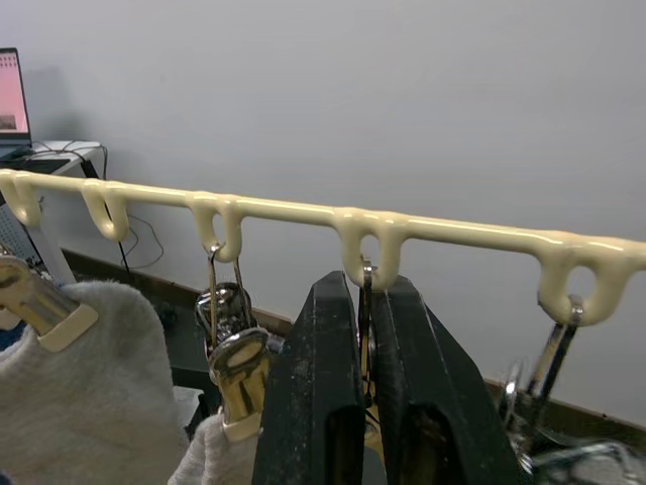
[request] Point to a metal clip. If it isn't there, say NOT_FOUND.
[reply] x=364, y=303
